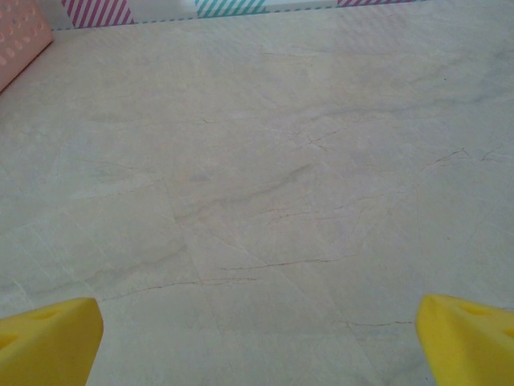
(1) Sideways and up-down adjustment to point the claw at the pink basket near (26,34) in cm? Format: JSON Count right and up as positive.
Solution: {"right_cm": -24.8, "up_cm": 7.8}
(2) Would the hand remain short of the pink basket following a 50 cm forward move along its axis? Format: JSON
Solution: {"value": false}
